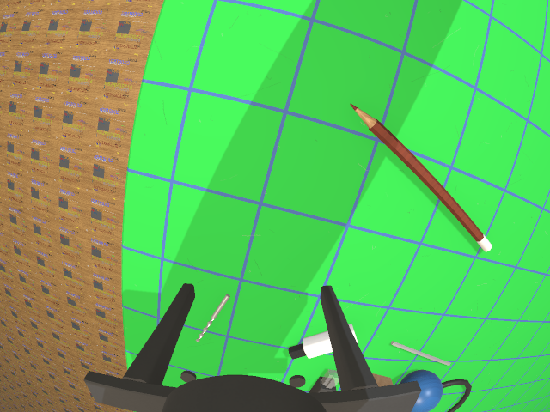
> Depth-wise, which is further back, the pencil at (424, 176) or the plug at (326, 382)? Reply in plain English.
Of the pencil at (424, 176) and the plug at (326, 382), the one with the larger depth is the plug.
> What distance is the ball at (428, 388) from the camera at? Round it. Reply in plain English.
The camera's distance to the ball at (428, 388) comes out to 19 centimeters.
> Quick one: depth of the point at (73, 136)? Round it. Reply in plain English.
Relative to the camera, the point at (73, 136) sits at a depth of 87 centimeters.
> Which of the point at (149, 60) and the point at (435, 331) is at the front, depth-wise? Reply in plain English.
Comparing the point at (149, 60) and the point at (435, 331), the smaller distance from the camera belongs to the point at (149, 60).
